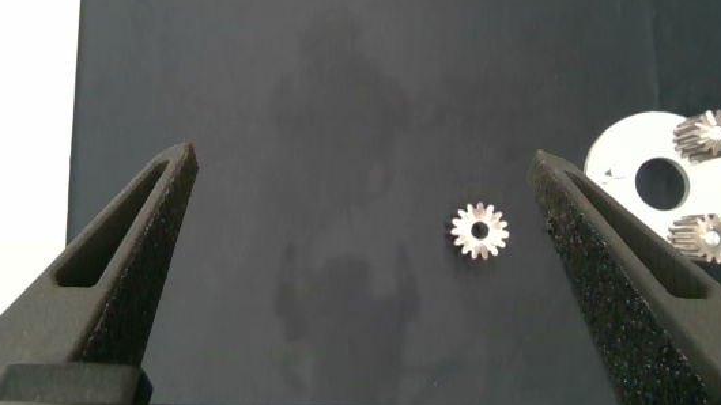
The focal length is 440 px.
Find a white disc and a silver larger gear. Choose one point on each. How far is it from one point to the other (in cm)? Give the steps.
White disc: at (635, 142), depth: about 41.8 cm
Silver larger gear: at (709, 135), depth: about 38.8 cm
Gap in the image plane: about 4.5 cm
Depth gap = 41.8 - 38.8 = 3.0 cm
Distance = sqrt(gap in the image plane^2 + depth gap^2) = sqrt(4.5^2 + 3.0^2) = 5.4 cm
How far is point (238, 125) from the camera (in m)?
0.445
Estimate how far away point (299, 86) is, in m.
0.449
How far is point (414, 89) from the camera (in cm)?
44.4
